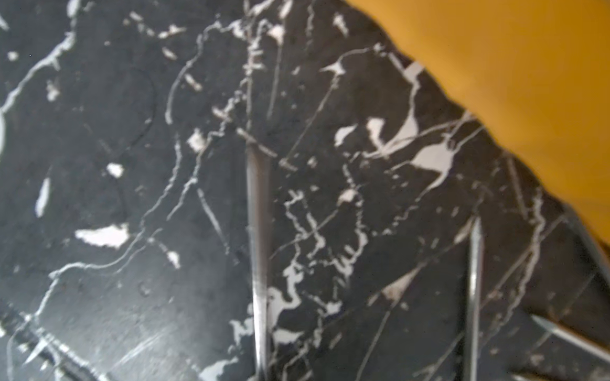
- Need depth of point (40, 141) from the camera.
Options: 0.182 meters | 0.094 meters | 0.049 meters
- 0.094 meters
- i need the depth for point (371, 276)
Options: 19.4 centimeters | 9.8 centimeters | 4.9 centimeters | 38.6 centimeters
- 9.8 centimeters
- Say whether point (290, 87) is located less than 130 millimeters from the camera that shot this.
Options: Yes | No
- Yes
